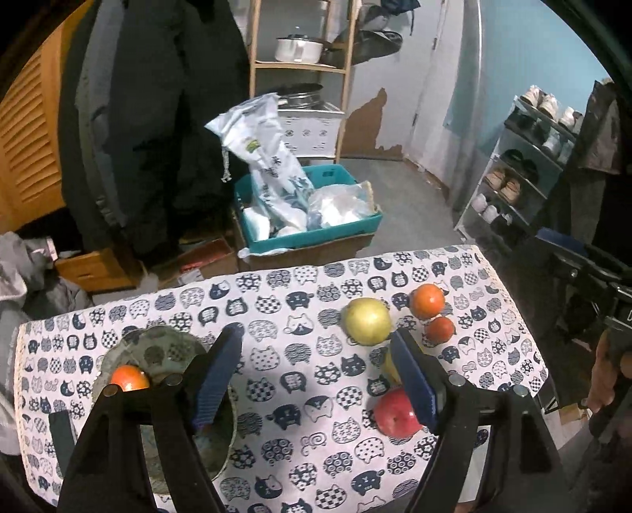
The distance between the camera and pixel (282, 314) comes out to 378 mm.
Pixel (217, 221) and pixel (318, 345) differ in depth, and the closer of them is pixel (318, 345).
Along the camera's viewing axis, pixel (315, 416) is 283 mm out.
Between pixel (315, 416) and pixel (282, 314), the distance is 167 mm.
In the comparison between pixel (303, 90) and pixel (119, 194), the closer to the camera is pixel (119, 194).
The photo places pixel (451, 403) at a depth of 63 mm.
